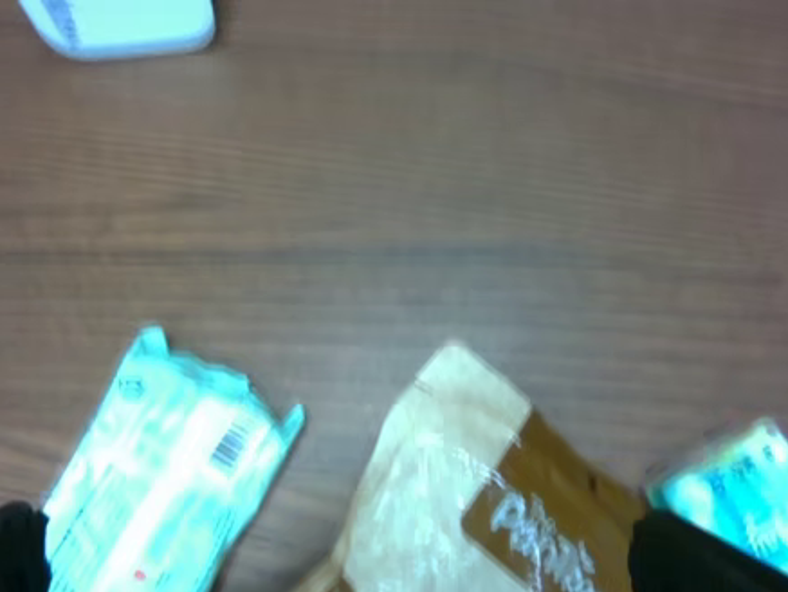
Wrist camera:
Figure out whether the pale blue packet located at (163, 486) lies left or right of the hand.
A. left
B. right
A

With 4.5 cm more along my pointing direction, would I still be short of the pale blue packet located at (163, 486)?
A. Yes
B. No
A

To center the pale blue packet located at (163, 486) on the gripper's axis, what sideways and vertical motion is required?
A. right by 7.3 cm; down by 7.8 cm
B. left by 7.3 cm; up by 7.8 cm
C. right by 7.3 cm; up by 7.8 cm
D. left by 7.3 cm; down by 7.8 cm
D

